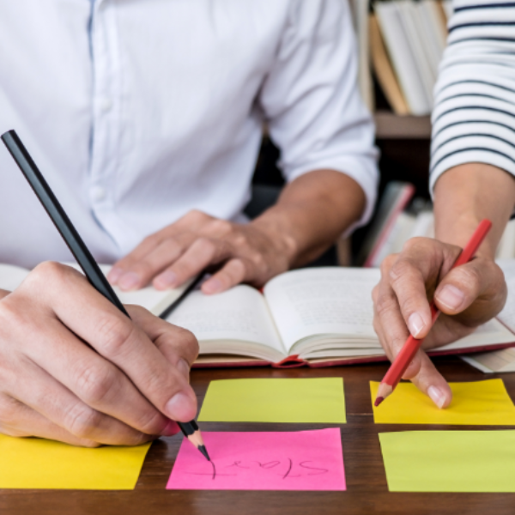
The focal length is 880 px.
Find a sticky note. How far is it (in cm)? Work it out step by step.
Position in the image: (263, 461)
Edge pixels: (173, 466), (342, 457)
Size in pixels = √((342 − 173)² + (466 − 457)²) = 169 px
Physical size ≈ 11.4 cm
Depth = focal length × physical size / size in pixels = 880 × 11.4 / 169 = 59.4 cm
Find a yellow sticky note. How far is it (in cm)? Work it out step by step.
Position in the image: (275, 400)
Edge pixels: (203, 402), (344, 400)
Size in pixels = √((344 − 203)² + (402 − 400)²) = 141 px
Physical size ≈ 10.9 cm
Depth = focal length × physical size / size in pixels = 880 × 10.9 / 141 = 68.0 cm
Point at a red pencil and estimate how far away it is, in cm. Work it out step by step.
Position in the image: (434, 312)
Edge pixels: (374, 405), (487, 220)
Size in pixels = √((487 − 374)² + (405 − 220)²) = 217 px
Physical size ≈ 15.7 cm
Depth = focal length × physical size / size in pixels = 880 × 15.7 / 217 = 63.7 cm
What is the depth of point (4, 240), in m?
0.974
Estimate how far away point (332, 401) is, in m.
0.675
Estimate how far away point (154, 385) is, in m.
0.572
